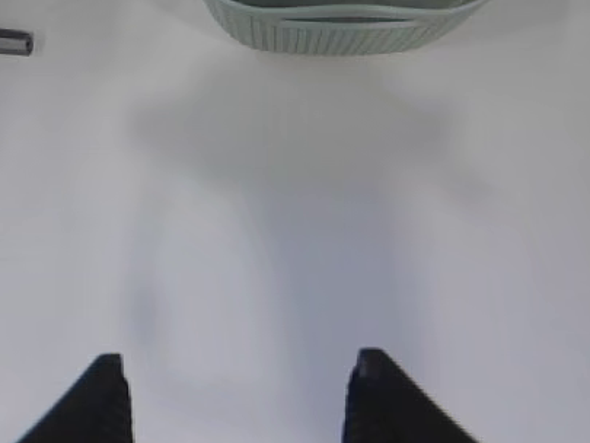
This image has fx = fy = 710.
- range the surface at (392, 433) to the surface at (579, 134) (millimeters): 355
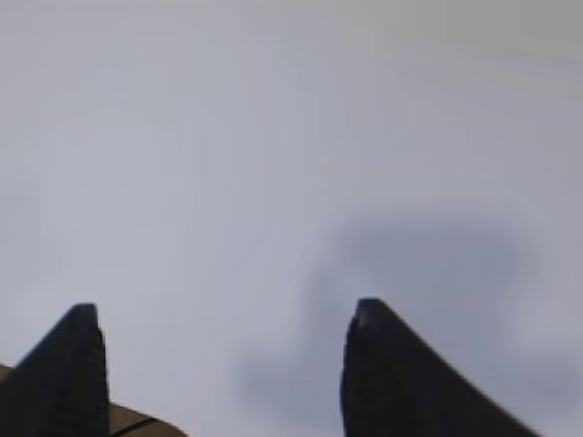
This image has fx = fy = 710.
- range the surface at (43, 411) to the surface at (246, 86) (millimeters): 398
